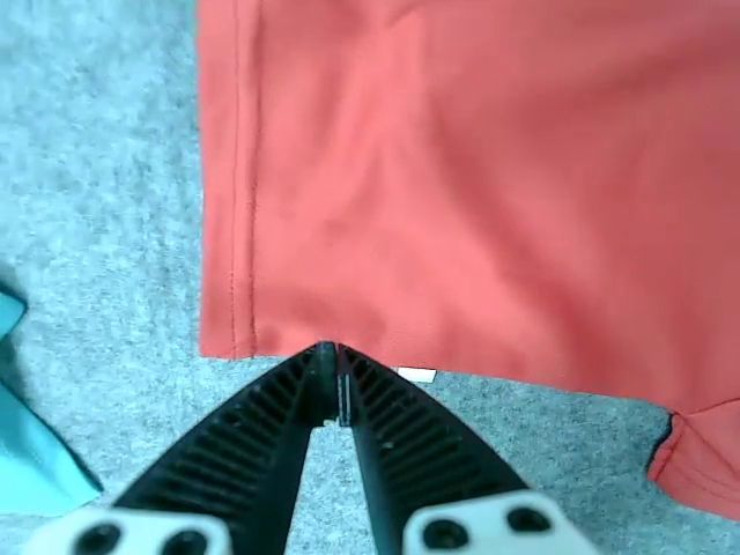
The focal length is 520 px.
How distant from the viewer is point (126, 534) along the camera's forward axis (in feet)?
0.234

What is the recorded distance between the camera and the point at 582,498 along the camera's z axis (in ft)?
0.779

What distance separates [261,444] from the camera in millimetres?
94

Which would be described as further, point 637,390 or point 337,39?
point 637,390

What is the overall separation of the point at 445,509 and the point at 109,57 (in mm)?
172

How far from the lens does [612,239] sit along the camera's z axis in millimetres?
196

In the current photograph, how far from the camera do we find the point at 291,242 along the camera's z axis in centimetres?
19.7

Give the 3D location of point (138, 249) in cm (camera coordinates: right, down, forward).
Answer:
(-8.2, -0.8, 19.8)

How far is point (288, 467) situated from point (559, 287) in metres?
0.141

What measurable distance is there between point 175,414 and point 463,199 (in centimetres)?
14.8

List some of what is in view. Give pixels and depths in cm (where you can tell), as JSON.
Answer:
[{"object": "teal cloth", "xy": [29, 457], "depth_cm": 22.1}, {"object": "small white tag", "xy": [415, 374]}]

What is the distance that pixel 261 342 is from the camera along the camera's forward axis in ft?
0.694

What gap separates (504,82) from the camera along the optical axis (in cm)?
17.8

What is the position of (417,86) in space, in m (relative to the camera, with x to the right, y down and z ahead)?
(0.021, -0.063, 0.178)

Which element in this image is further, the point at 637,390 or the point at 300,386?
the point at 637,390

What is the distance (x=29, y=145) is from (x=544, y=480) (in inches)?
9.65

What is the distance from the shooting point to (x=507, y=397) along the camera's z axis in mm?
220

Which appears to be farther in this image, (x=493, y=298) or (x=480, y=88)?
(x=493, y=298)
